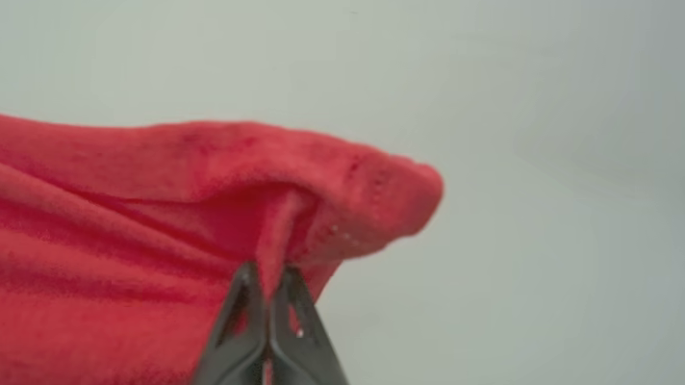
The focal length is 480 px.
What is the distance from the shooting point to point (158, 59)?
18.96 inches

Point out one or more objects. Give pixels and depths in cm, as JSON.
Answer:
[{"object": "pale wall", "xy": [612, 100], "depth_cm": 51.1}]

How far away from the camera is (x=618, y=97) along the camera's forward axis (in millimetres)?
513

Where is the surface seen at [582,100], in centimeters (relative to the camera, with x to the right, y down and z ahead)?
(22.6, -8.6, 50.3)

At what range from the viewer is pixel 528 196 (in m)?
0.510

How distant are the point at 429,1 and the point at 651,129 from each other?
250mm

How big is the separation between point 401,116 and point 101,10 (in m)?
0.328

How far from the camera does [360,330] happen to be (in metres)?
0.524

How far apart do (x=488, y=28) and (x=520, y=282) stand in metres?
0.256

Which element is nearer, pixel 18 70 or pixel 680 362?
pixel 18 70

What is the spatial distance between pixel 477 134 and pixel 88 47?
0.404 meters

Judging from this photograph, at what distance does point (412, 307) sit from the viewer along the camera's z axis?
52.6 centimetres

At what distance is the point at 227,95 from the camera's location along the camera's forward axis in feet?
1.582

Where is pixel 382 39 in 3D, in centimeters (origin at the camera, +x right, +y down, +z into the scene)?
(3.6, -14.7, 49.1)

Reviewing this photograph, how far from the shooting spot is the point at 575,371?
0.540m

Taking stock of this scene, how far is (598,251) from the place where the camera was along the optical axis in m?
0.520
